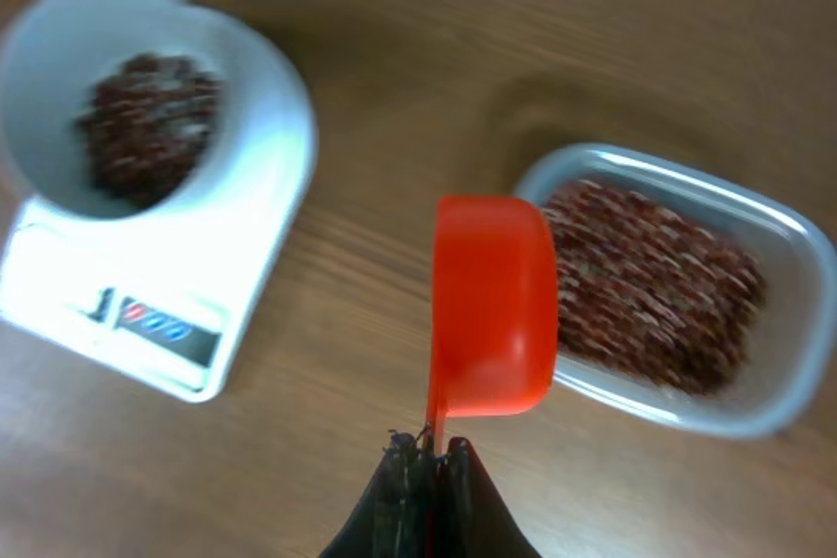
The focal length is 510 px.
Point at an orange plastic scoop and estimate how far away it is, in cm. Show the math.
Location: (493, 250)
Opposite edges: (490, 415), (499, 198)
Size in pixels = sqrt((499 - 490)**2 + (415 - 198)**2) = 217 px
Physical size ~ 5.3 cm
Depth = focal length * physical size / size in pixels = 510 * 5.3 / 217 = 12.5 cm
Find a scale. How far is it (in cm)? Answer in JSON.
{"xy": [130, 284], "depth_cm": 30.7}
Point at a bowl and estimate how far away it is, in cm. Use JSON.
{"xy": [761, 402], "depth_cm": 24.5}
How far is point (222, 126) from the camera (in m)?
0.280
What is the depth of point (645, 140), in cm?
31.9
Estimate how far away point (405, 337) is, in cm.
31.9
